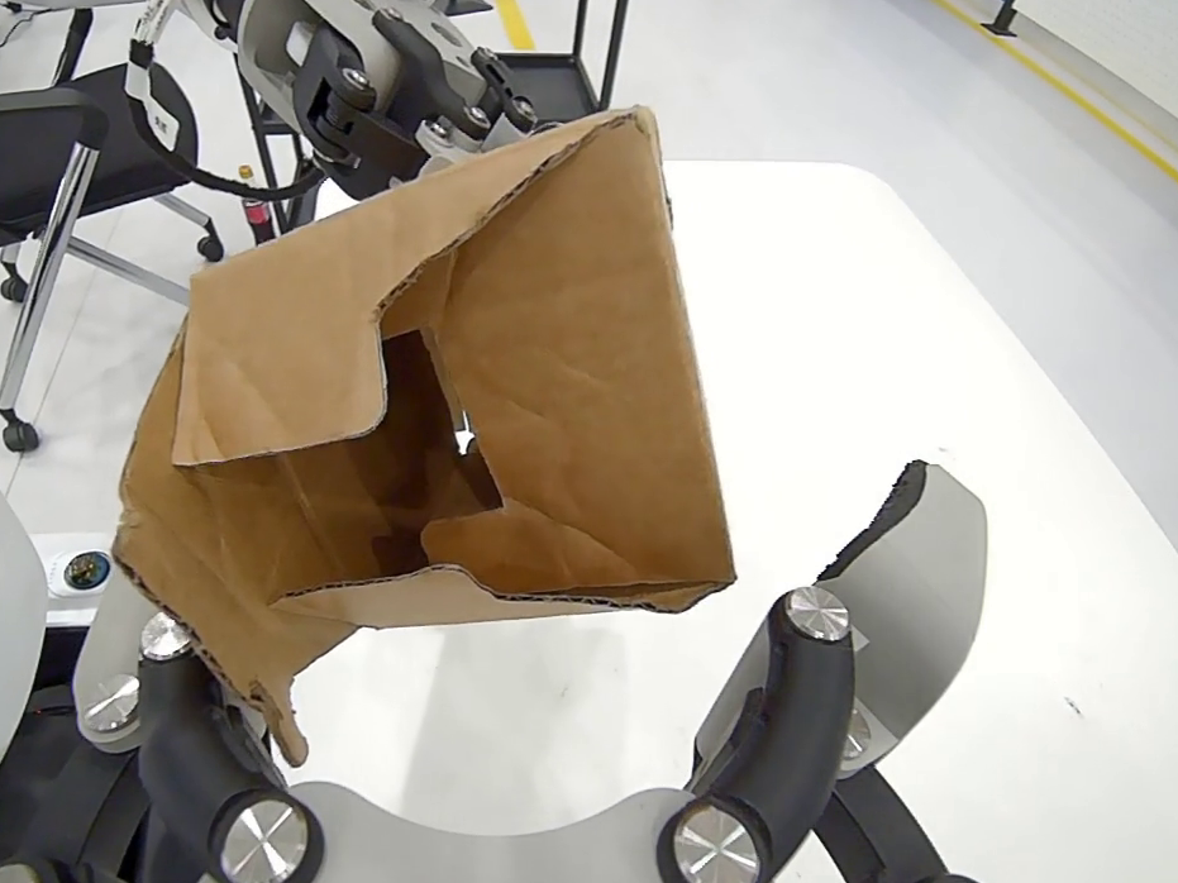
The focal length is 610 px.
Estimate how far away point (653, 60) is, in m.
2.23
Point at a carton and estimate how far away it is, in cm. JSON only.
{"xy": [509, 332], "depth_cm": 10.4}
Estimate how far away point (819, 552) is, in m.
0.37
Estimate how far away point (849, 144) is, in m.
1.91
